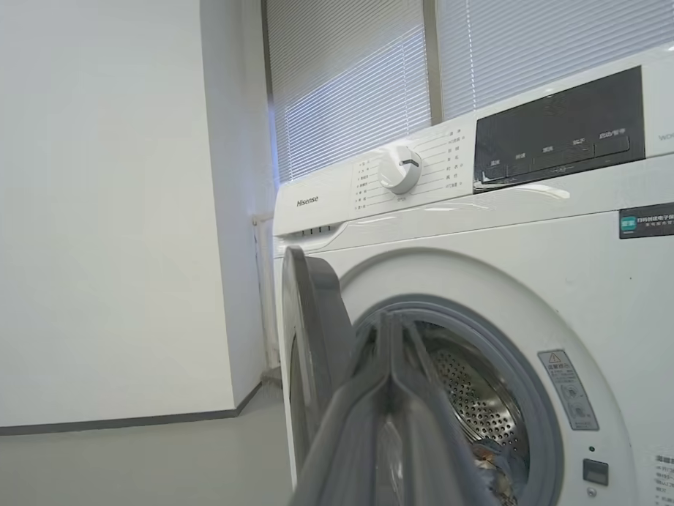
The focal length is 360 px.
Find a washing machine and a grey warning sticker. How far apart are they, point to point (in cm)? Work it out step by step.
Washing machine: at (520, 228), depth ≈ 34.3 cm
Grey warning sticker: at (556, 361), depth ≈ 33.6 cm
Offset across the image ≈ 13.0 cm
Depth offset = 34.3 − 33.6 = 0.7 cm
Straight-line distance = √(offset across the image² + depth offset²) = √(13.0² + 0.7²) = 13.0 cm
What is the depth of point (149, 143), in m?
1.358
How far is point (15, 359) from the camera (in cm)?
133.7
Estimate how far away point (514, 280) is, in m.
0.352
